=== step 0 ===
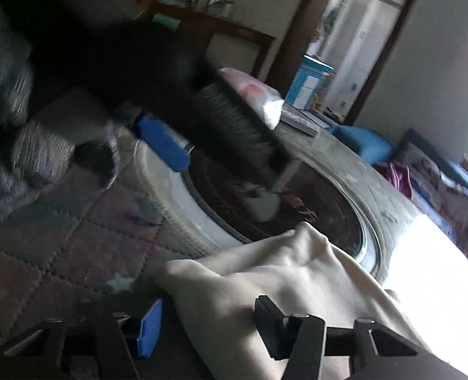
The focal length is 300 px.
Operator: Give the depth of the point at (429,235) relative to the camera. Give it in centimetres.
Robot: 44.8 cm or so.
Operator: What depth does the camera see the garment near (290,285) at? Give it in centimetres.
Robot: Its depth is about 19.1 cm.
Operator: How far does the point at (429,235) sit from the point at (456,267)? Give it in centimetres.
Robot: It's about 7.7 cm.
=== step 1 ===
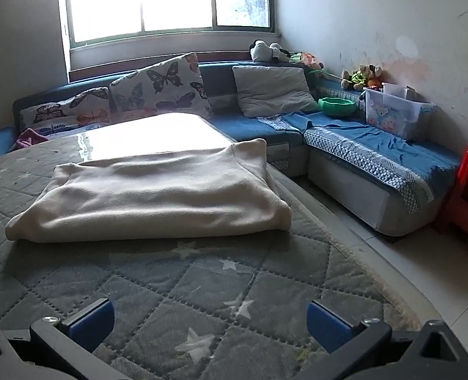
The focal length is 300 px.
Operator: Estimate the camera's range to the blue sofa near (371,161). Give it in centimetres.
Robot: I'd say 135.5 cm.
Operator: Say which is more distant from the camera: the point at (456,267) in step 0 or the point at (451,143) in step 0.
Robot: The point at (451,143) in step 0, it's more distant.
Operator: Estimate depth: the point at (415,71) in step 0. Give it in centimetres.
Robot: Close to 164.5 cm.
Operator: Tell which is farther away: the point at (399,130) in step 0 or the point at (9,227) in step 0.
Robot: I'd go with the point at (399,130) in step 0.
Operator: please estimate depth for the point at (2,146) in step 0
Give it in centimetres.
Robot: I'd estimate 8.2 cm.
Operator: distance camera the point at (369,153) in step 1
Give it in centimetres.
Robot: Depth: 140.3 cm.
